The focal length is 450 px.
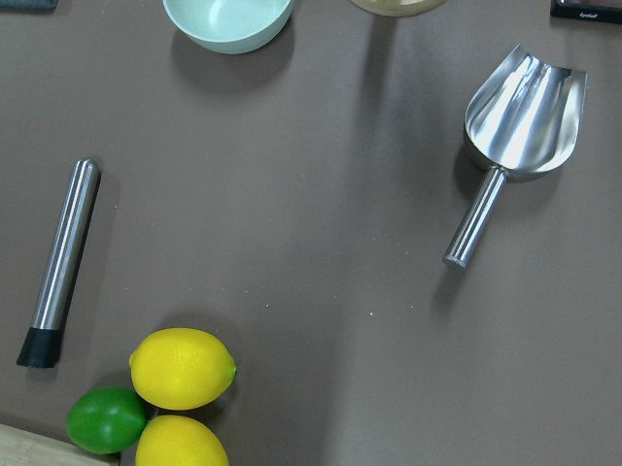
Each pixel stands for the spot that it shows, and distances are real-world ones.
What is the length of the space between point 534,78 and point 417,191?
5.99 inches

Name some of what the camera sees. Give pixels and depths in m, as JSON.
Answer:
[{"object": "metal scoop", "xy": [519, 108], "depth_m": 0.412}]

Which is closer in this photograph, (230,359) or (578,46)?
(230,359)

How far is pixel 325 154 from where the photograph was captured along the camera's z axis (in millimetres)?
448

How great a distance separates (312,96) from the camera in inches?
18.22

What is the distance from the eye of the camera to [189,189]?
1.495 ft

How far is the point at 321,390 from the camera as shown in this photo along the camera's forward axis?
40.3 cm

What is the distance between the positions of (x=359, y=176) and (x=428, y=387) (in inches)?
8.06

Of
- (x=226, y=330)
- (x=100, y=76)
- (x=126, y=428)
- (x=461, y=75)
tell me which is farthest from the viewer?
(x=100, y=76)

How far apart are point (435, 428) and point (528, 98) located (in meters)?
0.31

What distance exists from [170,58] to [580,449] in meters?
0.54

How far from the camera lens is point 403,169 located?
43.7cm

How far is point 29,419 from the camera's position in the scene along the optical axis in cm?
42.4

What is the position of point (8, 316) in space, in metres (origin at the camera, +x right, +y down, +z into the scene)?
(-0.304, 0.086, 0.448)

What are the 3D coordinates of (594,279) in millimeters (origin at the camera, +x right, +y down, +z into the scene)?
(251, 42, 398)

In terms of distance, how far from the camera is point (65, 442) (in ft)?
1.36

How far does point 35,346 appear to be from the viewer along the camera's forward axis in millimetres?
413

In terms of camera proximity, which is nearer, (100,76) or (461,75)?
(461,75)
